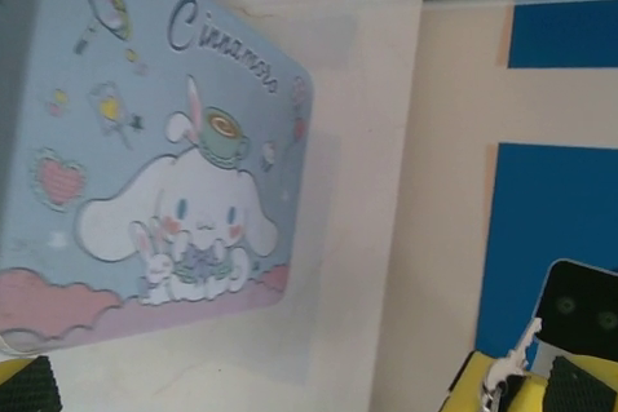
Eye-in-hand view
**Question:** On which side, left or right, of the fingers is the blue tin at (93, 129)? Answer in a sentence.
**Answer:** The lateral correction needed for the blue tin at (93, 129) is to the left.

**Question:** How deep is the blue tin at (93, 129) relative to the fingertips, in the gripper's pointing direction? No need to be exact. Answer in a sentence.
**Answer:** Measured along the approach axis, the fingertips are short of the blue tin at (93, 129) by 77 millimeters.

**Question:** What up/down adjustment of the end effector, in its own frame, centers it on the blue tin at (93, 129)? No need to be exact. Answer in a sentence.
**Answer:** For the arm to point straight at the blue tin at (93, 129), its up/down shift in the gripper's own frame is 23 millimeters up.

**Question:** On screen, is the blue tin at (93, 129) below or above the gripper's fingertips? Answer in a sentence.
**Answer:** In the image, the blue tin at (93, 129) is above the gripper's fingertips.

